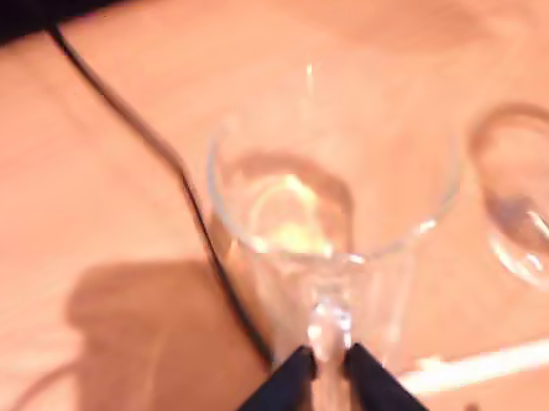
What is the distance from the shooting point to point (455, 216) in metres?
0.265

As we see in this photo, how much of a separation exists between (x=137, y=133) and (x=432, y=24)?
17.7 cm

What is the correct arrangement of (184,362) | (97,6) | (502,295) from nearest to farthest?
1. (184,362)
2. (502,295)
3. (97,6)

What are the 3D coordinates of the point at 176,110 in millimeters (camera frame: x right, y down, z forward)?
(-48, -47, 286)

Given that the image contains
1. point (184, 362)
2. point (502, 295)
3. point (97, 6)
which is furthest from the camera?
point (97, 6)

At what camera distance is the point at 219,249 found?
0.823 ft

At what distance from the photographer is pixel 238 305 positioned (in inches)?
9.39

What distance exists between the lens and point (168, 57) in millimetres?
302

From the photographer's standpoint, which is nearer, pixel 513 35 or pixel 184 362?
pixel 184 362

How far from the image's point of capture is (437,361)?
0.229m

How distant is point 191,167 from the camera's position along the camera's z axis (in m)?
0.271

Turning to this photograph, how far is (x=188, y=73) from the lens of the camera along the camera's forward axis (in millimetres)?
297

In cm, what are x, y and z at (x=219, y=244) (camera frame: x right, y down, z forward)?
(-2.5, 1.8, 25.2)

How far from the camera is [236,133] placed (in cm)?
27.7

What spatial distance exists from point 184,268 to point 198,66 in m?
0.114

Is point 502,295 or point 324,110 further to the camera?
point 324,110

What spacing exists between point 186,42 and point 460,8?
0.161 m

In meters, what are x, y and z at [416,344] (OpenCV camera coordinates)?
(0.061, 0.060, 0.233)

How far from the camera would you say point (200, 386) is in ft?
0.728

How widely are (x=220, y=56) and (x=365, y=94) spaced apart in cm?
7.9

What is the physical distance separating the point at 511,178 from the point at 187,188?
0.526 ft

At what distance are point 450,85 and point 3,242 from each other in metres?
0.233

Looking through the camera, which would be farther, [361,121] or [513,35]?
[513,35]
